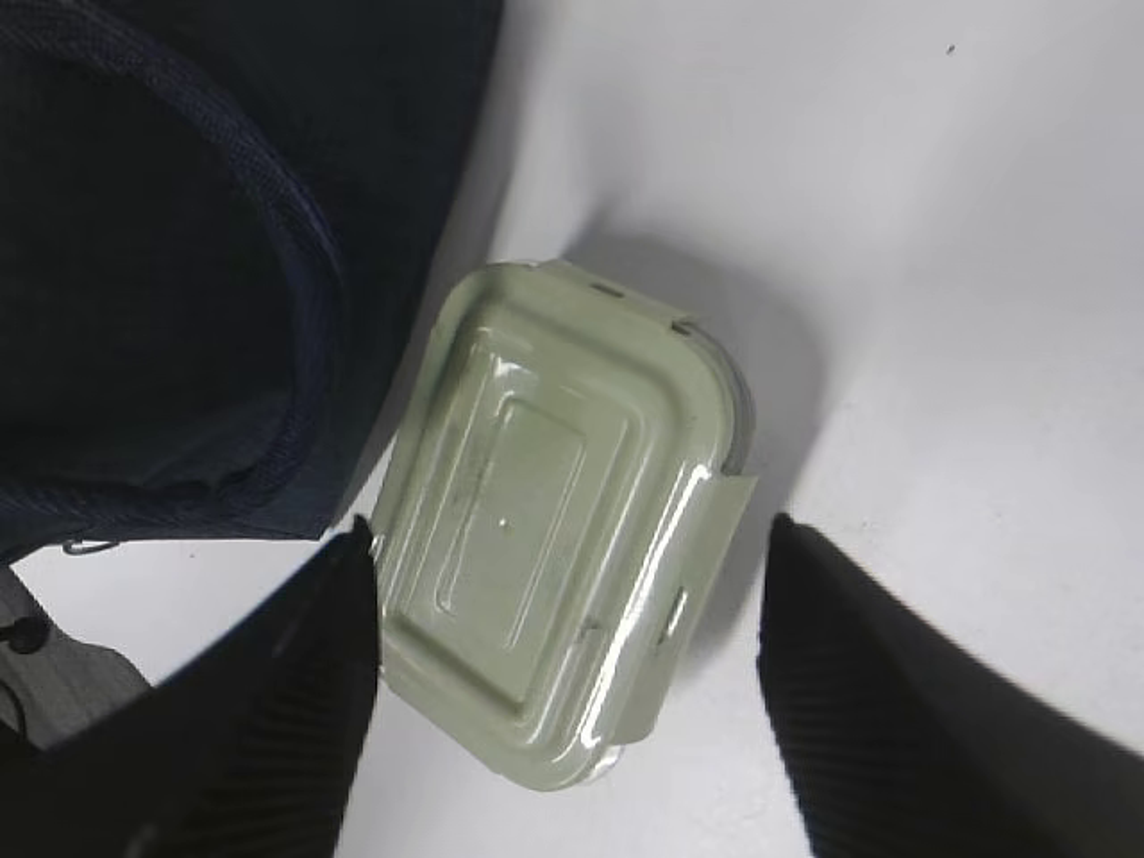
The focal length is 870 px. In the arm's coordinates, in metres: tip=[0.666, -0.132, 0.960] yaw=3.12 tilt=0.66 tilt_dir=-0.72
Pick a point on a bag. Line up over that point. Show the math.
Bag: pixel (163, 269)
Where the gripper would land: (840, 469)
Offset right in the image ~ -0.141 m
Offset up in the image ~ 0.056 m
Image right, in the arm's axes = (cos(yaw), sin(yaw)) = (cos(3.12), sin(3.12)) = (-1.000, 0.022)
Image up, in the arm's axes = (-sin(yaw), cos(yaw)) = (-0.022, -1.000)
Move = offset right * image right + offset up * image up = -0.141 * (-1.000, 0.022) + 0.056 * (-0.022, -1.000) = (0.140, -0.059) m
New position = tip + move = (0.666, -0.132) + (0.140, -0.059) = (0.806, -0.191) m
Length of the move = sqrt(0.140**2 + (-0.059)**2) = 0.152 m
Lined up already (within 0.02 m)? 0.152 >= 0.02, so no
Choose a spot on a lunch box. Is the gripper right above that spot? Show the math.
Lunch box: pixel (521, 485)
Where the gripper would land: (840, 469)
Offset right in the image ~ -0.078 m
Offset up in the image ~ -0.003 m
Image right, in the arm's axes = (cos(yaw), sin(yaw)) = (cos(3.12), sin(3.12)) = (-1.000, 0.022)
Image up, in the arm's axes = (-sin(yaw), cos(yaw)) = (-0.022, -1.000)
Move = offset right * image right + offset up * image up = -0.078 * (-1.000, 0.022) + (-0.003) * (-0.022, -1.000) = (0.078, 0.001) m
New position = tip + move = (0.666, -0.132) + (0.078, 0.001) = (0.744, -0.131) m
Length of the move = sqrt(0.078**2 + 0.001**2) = 0.078 m
Lined up (within 0.02 m)? 0.078 >= 0.02, so no
